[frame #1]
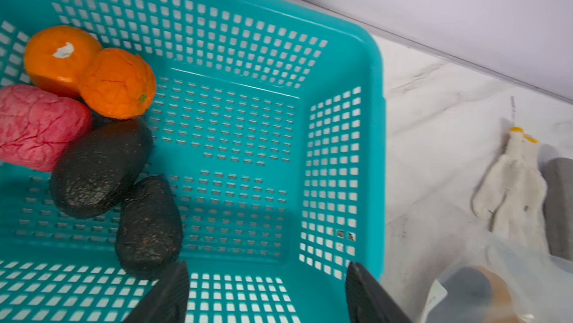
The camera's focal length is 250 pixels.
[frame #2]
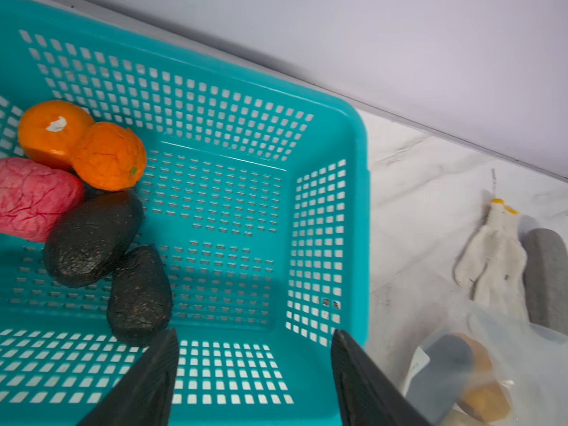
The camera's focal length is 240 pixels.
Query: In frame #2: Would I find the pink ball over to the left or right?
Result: Left.
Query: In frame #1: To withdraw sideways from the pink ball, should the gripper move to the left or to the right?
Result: Right.
